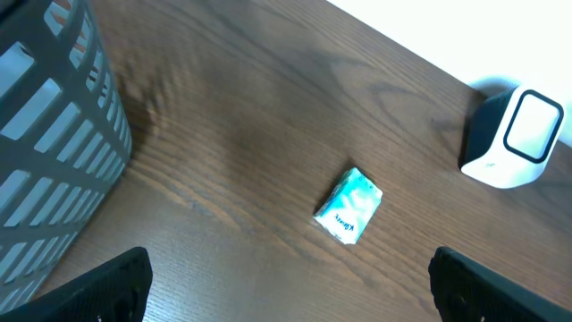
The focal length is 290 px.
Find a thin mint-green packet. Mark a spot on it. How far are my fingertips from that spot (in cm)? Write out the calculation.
Where the fingertips would meet: pixel (285, 264), depth ≈ 9.5 cm
Thin mint-green packet: pixel (344, 215), depth ≈ 32.8 cm
Ahead = object depth - fingertip depth = 32.8 - 9.5 = 23.3 cm
Right of the fingertips ≈ 6.5 cm
Down from the fingertips ≈ 2.6 cm
Straight-line distance = sqrt(ahead^2 + right^2 + down^2) = sqrt(23.3^2 + 6.5^2 + 2.6^2) = 24.3 cm
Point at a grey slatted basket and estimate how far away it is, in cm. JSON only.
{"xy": [64, 126], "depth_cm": 18.3}
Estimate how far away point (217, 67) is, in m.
0.364
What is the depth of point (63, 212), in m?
0.233
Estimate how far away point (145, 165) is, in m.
0.315
